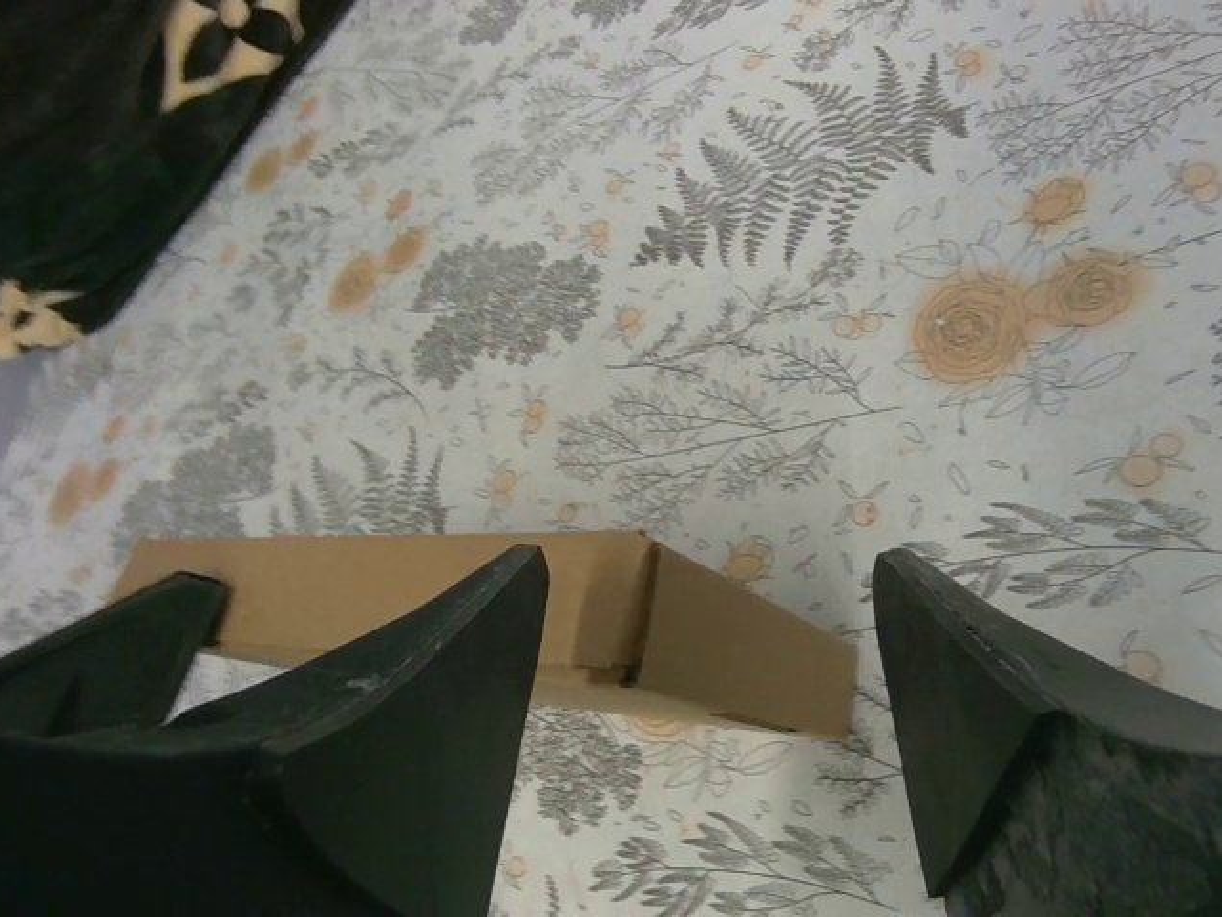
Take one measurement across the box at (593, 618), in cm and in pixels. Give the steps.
True size ≈ 22.6 cm
Opposite edges: (133, 558), (854, 653)
Size in the image = √((854 − 133)² + (653 − 558)²) = 727 px
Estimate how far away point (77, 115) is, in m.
0.542
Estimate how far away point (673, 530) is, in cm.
32.9
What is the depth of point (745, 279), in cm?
35.3
